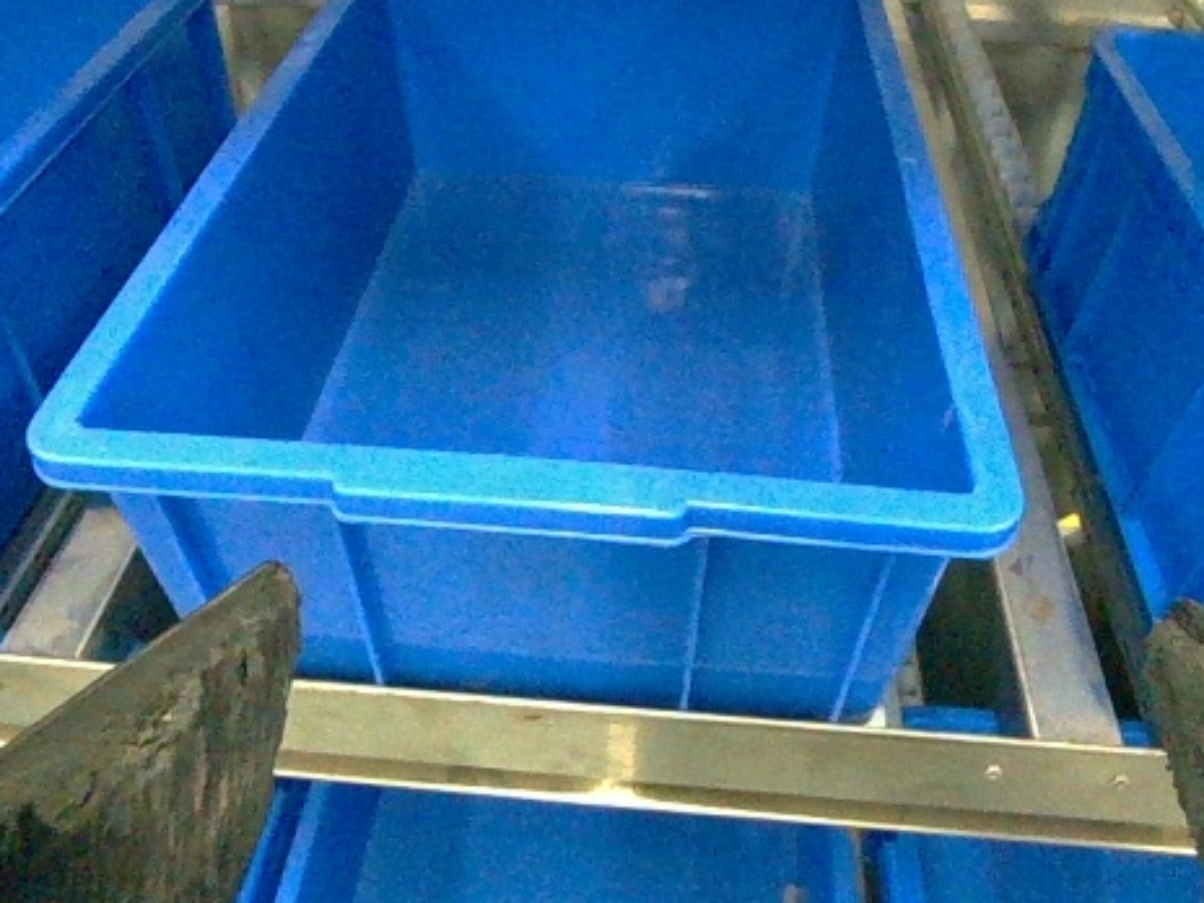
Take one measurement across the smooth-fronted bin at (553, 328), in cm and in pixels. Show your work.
Physical size: about 34.0 cm
Edges: (126, 291), (985, 359)
Apparent size = sqrt((985 - 126)^2 + (359 - 291)^2) = 862 px
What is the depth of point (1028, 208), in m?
0.708
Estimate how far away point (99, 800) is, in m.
0.070
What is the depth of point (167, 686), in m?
0.079
